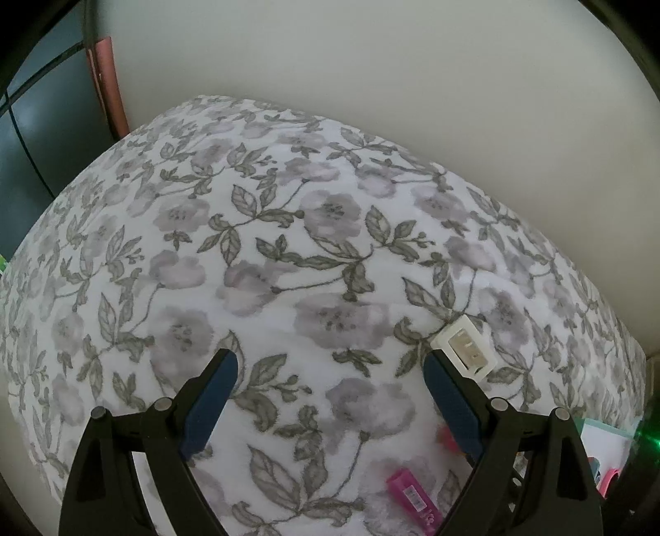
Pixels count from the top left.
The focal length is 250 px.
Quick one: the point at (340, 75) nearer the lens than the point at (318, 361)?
No
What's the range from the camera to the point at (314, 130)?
The scene depth at the point at (314, 130) is 34.1 cm.
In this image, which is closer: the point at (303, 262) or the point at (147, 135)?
When the point at (303, 262) and the point at (147, 135) are compared by distance to the camera, the closer is the point at (303, 262).
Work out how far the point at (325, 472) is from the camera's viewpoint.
Seen from the camera, the point at (325, 472) lies at a depth of 14.4 cm.
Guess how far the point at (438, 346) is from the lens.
Seen from the camera, the point at (438, 346) lies at a depth of 17.9 cm.
